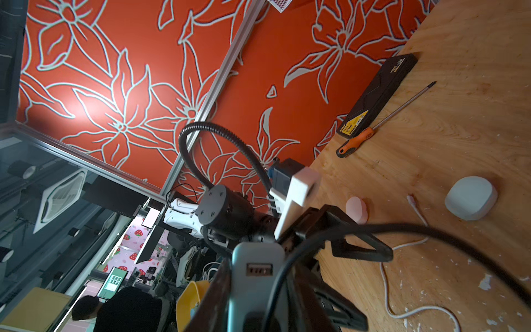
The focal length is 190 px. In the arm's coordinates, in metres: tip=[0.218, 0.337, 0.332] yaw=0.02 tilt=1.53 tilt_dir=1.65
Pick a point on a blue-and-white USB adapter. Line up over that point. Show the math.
Blue-and-white USB adapter: pixel (252, 256)
Going straight down, the gripper lands at: (261, 267)
Gap right in the image ~ 0.005 m (measured in the arm's xy plane; from this camera angle, the point appears left of the landing spot)
Gap up in the image ~ 0.000 m
Image right, in the arm's axes = (cos(yaw), sin(yaw)) = (cos(0.02), sin(0.02)) = (1.000, 0.020)
Image up, in the arm's axes = (-sin(yaw), cos(yaw)) = (-0.020, 1.000)
Move = gap right * image right + gap up * image up = 0.005 * (1.000, 0.020) + 0.000 * (-0.020, 1.000) = (0.005, 0.000) m
New position = tip + move = (0.218, 0.337) + (0.005, 0.000) = (0.223, 0.337) m
Distance to move = sqrt(0.005**2 + 0.000**2) = 0.005 m
Already lined up (within 0.02 m)? 0.005 < 0.02, so yes
